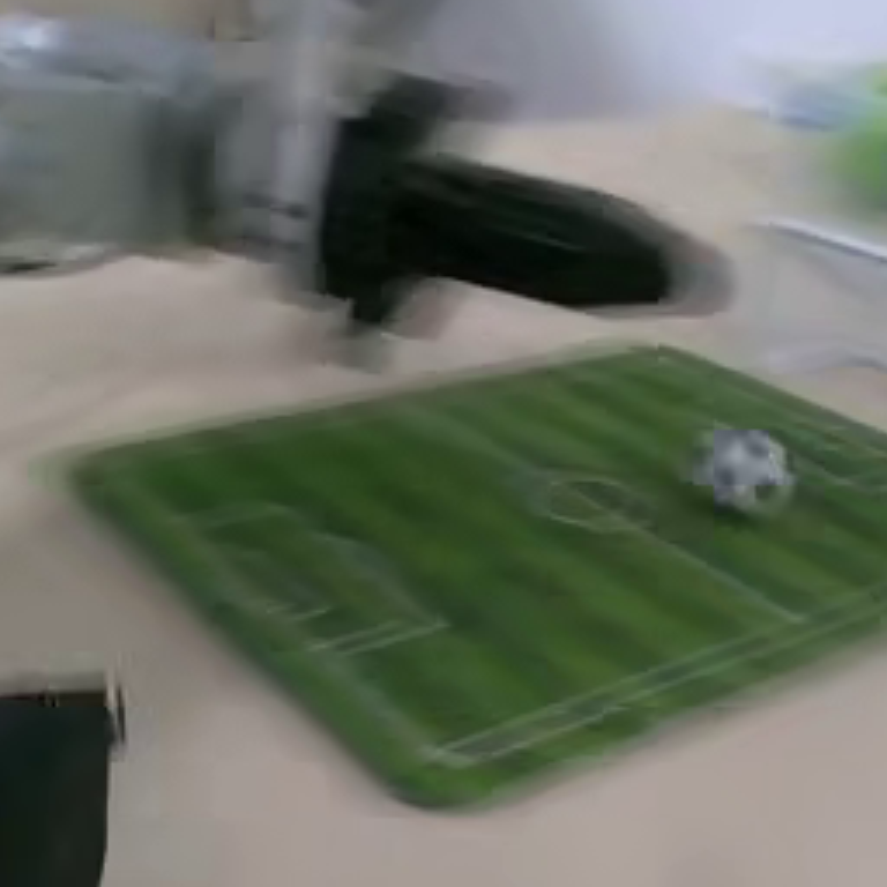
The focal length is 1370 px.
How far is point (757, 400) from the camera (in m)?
0.499
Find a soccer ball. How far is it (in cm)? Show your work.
Position in the image: (743, 469)
Endpoints: (698, 467), (791, 476)
Size in pixels = √((791 − 698)² + (476 − 467)²) = 93 px
Real size ≈ 3.0 cm
Distance from the camera = focal length × real size ÷ size in pixels = 1370 × 3.0 ÷ 93 = 44.2 cm
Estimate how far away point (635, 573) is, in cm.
37.0
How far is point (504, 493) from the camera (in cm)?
41.3
